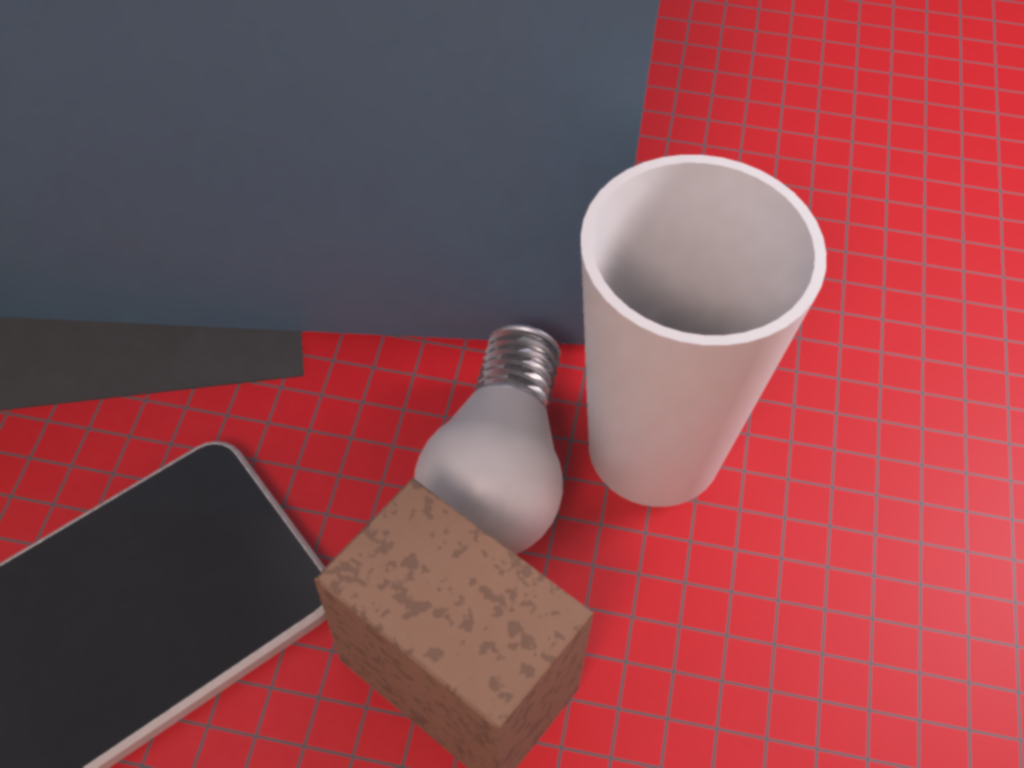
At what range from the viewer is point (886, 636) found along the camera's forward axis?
1.217 feet

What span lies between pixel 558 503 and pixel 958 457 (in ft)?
0.485

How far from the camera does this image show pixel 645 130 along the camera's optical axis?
1.610 feet

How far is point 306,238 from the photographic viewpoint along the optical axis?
1.265 feet

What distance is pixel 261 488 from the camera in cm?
38.7

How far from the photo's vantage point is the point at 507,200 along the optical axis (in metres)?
0.365

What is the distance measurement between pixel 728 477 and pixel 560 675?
113mm

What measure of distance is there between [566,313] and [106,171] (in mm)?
160

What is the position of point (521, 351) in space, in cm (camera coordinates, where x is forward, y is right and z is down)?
(38.6, 0.3, -1.1)

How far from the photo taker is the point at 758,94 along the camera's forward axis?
1.651 ft

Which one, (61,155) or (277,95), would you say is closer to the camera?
(277,95)

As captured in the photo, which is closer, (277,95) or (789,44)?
(277,95)

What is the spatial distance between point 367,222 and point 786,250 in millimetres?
134

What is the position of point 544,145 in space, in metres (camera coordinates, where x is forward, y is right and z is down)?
(0.344, 0.010, -0.071)

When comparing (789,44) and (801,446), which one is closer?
(801,446)

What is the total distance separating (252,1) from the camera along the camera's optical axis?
12.01 inches

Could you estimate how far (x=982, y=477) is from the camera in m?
0.403
